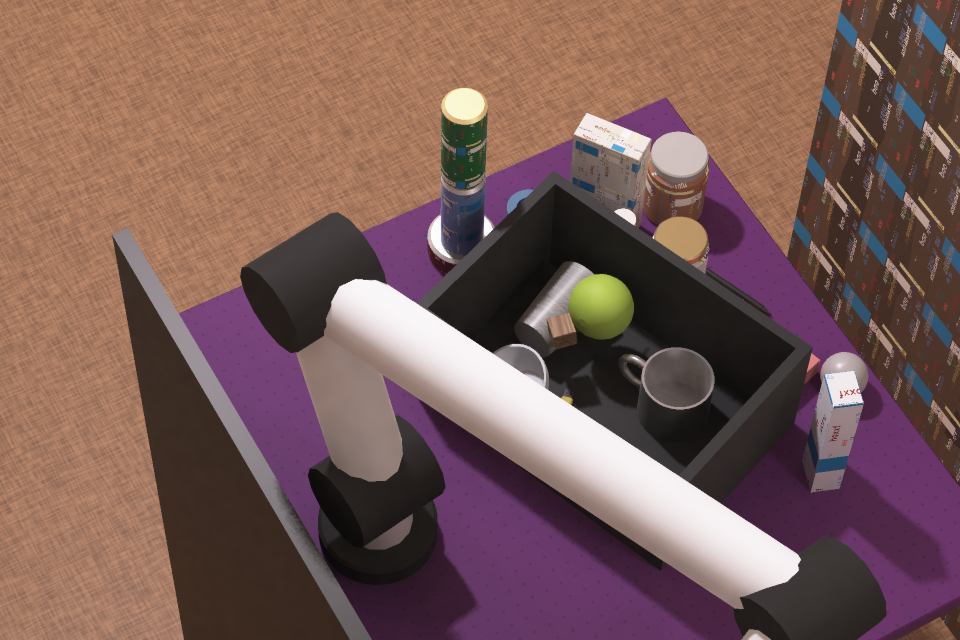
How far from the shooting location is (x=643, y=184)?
10.136 ft

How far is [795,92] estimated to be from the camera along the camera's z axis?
14.609 ft

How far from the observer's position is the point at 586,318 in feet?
9.738

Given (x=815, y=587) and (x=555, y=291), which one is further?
(x=555, y=291)

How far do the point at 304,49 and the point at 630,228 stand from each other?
163.7cm

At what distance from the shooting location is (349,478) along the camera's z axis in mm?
2770

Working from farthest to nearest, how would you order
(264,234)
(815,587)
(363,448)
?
(264,234), (363,448), (815,587)

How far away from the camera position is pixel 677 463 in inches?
117.57

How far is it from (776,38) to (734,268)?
4.787ft

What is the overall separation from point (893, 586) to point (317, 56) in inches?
75.04

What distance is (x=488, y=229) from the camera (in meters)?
3.125

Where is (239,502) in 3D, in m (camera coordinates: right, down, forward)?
(-0.274, 0.208, 2.891)

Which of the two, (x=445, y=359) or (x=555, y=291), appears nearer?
(x=445, y=359)

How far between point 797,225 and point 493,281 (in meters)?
0.887

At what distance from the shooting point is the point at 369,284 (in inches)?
102.64

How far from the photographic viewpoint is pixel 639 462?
8.417 ft

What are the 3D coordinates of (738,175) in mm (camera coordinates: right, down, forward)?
(444, -248, 4352)
